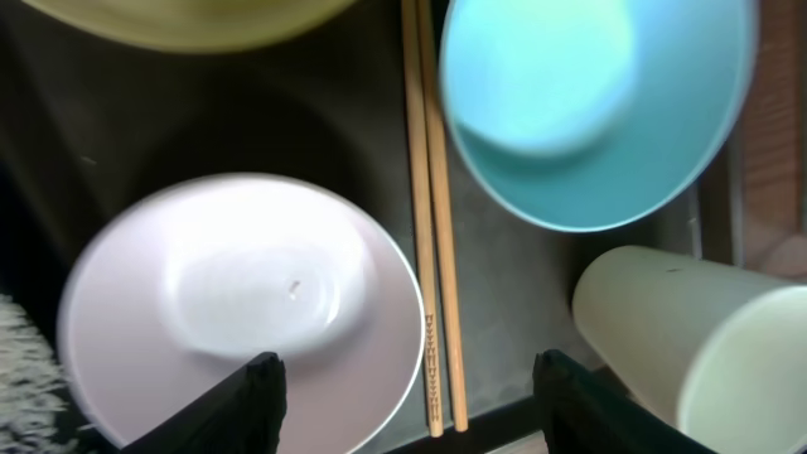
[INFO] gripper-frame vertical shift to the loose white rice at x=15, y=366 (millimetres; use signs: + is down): 57
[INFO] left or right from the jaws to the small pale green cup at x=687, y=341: right
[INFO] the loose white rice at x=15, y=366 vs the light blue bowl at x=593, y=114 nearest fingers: light blue bowl
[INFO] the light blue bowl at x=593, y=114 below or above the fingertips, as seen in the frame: above
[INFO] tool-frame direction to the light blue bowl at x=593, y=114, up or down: up
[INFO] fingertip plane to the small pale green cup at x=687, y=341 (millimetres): 41
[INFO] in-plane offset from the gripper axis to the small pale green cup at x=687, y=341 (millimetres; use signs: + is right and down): [100, 27]
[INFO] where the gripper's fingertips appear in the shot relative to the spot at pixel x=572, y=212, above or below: below
